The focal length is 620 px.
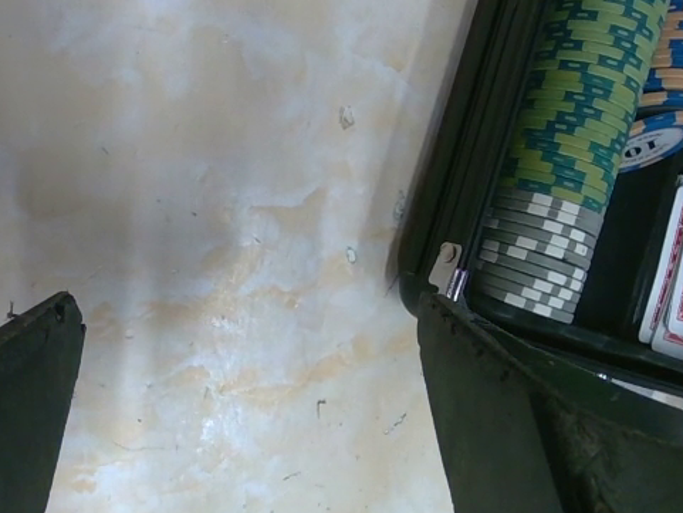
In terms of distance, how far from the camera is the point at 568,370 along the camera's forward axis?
10.5cm

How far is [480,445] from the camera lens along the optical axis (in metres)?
0.116

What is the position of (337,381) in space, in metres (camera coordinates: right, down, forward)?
(-0.002, 0.044, 0.223)

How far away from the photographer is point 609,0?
0.202 metres

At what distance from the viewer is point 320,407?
0.723 ft

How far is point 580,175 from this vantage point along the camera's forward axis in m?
0.201

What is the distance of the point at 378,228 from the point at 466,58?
0.067 meters

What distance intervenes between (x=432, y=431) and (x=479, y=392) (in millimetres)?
140

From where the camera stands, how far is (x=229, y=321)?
0.197m

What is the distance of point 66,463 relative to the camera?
0.176 meters

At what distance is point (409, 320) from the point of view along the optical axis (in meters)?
0.235

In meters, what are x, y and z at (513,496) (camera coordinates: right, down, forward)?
(0.026, 0.038, 0.103)

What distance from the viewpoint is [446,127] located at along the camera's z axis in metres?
0.222

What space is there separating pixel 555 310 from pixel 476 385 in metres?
0.095

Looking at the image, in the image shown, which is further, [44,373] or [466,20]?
[466,20]

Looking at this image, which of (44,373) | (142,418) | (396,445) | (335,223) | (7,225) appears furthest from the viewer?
(396,445)

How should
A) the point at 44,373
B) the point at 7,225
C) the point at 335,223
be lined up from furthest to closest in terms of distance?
the point at 335,223
the point at 7,225
the point at 44,373

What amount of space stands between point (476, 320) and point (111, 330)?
10.6 cm

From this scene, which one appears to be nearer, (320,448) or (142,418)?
(142,418)

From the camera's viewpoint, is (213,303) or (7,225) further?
(213,303)

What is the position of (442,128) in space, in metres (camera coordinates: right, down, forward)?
(0.035, -0.046, 0.226)

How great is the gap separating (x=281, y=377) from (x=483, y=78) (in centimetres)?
12.1
